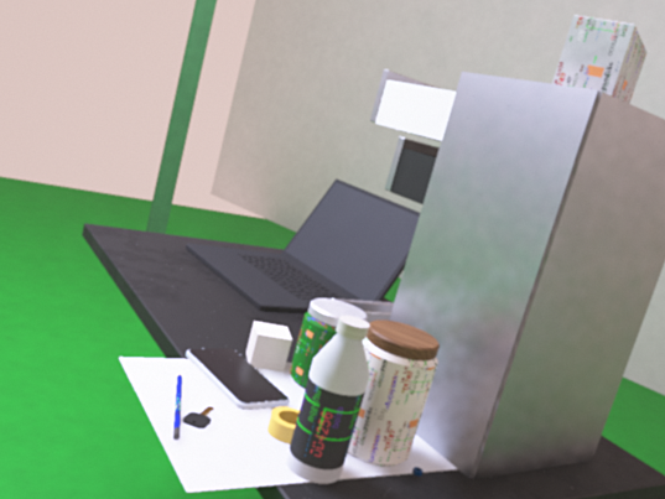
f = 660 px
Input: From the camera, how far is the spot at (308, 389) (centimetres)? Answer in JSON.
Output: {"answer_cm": 64.0}
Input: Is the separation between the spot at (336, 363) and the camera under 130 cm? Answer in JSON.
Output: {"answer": true}
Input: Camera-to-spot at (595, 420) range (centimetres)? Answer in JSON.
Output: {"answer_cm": 83.7}
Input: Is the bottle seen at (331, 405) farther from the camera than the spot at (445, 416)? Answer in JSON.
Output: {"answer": false}
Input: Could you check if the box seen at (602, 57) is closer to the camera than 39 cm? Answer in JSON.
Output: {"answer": false}
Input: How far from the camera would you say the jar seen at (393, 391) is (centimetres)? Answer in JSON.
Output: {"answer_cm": 68.2}
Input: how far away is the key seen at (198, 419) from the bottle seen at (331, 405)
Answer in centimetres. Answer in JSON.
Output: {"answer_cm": 16.0}
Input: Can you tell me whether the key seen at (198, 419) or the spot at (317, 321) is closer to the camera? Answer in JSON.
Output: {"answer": "key seen at (198, 419)"}
